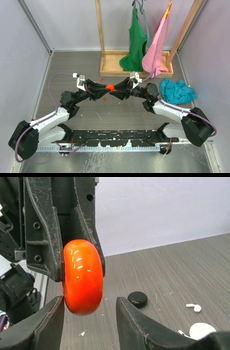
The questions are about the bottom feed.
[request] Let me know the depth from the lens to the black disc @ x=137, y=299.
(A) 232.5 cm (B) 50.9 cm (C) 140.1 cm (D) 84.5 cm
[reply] B
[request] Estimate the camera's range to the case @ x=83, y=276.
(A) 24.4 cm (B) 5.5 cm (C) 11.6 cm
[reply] C
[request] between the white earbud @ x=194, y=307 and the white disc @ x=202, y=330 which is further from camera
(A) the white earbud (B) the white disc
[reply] A
